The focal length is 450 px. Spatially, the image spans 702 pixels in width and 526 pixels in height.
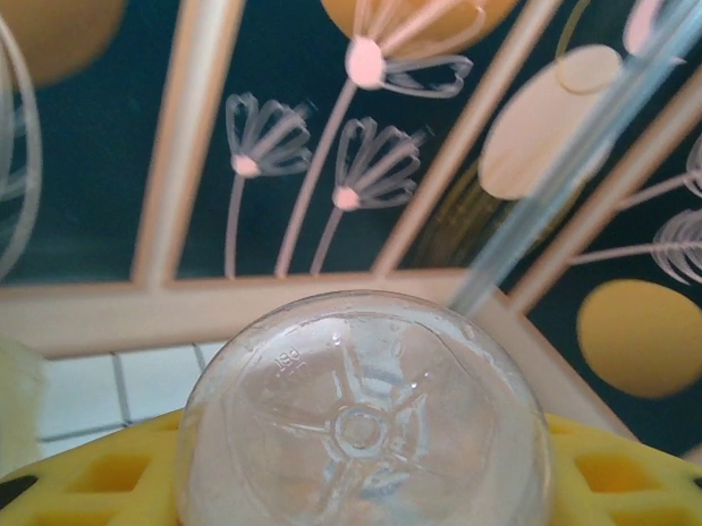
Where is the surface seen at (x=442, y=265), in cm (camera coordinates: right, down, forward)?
(16.5, 0.5, 80.7)

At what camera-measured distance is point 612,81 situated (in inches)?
25.78

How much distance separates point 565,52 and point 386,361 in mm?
624

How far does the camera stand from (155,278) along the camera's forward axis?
51.4 centimetres

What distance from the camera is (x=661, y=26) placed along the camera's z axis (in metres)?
0.604

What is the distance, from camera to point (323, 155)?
50.5cm

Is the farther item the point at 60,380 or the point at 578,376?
the point at 578,376

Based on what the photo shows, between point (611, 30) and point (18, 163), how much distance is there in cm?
68.3

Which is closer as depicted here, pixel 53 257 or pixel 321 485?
pixel 321 485

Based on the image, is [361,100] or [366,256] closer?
[361,100]

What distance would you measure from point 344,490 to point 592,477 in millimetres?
38

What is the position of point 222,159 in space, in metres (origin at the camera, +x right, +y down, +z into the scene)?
(-0.128, -0.104, 0.449)

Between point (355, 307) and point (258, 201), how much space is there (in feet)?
1.443

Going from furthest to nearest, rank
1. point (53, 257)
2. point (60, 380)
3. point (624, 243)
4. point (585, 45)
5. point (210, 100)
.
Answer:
point (624, 243)
point (585, 45)
point (60, 380)
point (53, 257)
point (210, 100)

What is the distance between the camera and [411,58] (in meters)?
0.468

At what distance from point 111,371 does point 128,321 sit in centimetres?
6.2

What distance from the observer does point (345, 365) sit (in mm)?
79

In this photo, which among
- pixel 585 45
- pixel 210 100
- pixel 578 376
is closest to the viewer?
pixel 210 100

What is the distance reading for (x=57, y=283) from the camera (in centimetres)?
45.8

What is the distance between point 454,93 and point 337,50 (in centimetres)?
17.2

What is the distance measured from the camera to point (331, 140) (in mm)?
495

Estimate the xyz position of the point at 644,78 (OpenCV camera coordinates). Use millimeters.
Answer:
(421, -264, 639)

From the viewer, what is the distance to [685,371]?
0.626 metres
